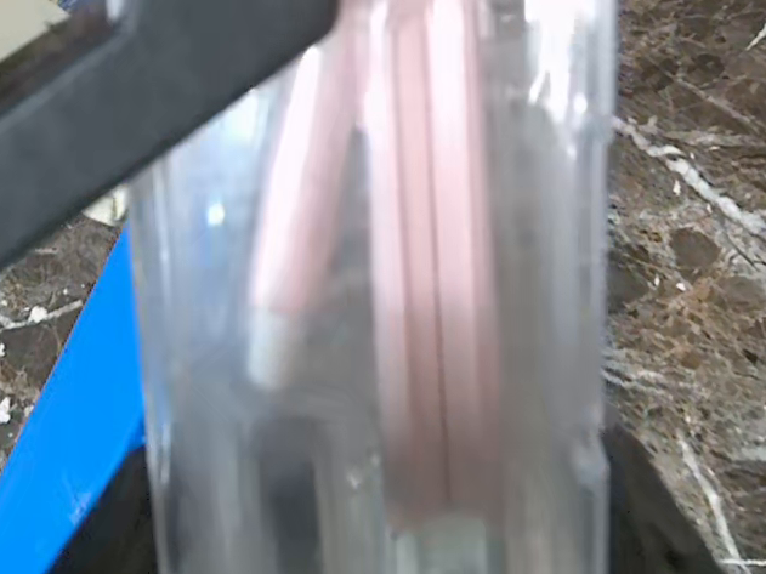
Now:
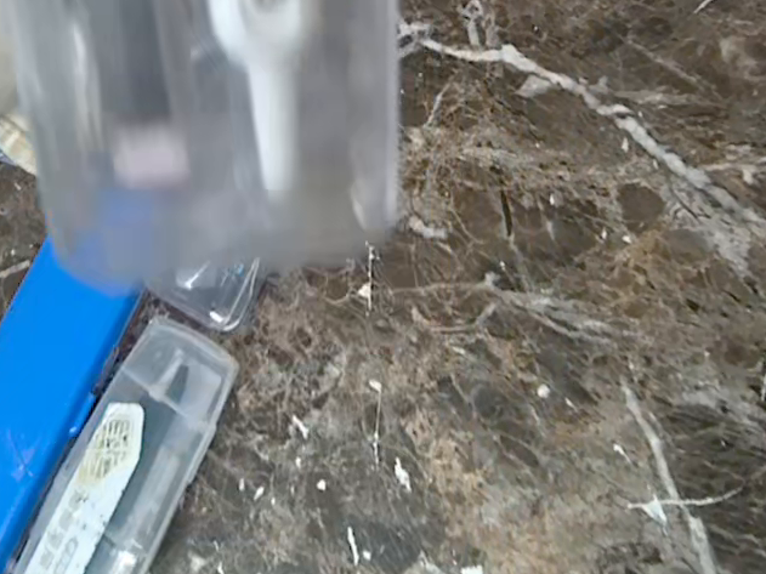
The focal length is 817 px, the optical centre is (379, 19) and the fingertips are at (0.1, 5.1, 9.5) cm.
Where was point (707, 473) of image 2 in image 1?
out of view
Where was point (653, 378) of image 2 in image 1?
[711, 431]
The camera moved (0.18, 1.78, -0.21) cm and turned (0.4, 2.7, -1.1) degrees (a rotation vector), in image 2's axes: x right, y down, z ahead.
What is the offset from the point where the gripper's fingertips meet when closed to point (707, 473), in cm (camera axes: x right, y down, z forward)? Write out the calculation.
Same point in image 1: out of view, so can't triangulate
Depth ≈ 25.9 cm
Right of the camera ≈ 10.4 cm
Down from the camera ≈ 13.5 cm
Offset = (right, down, depth) - fingertips = (10.4, 13.5, 25.9) - (0.1, 5.1, 9.5) = (10.3, 8.4, 16.4) cm
Would closing now pinch that exact spot? no
